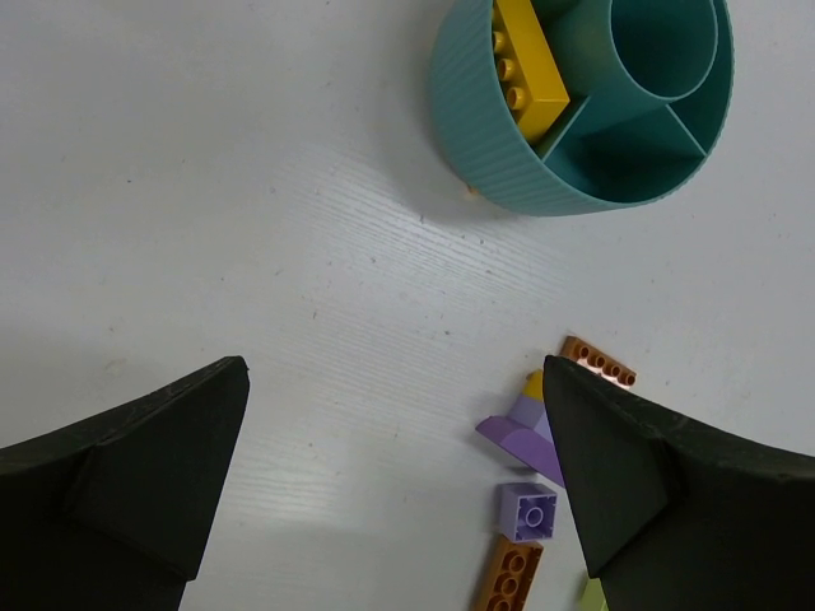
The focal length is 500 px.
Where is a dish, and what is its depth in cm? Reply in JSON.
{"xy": [510, 166], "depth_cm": 24.2}
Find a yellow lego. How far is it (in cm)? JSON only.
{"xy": [529, 63], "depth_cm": 21.9}
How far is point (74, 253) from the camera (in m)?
0.243
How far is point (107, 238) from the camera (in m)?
0.248
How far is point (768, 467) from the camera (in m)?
0.066
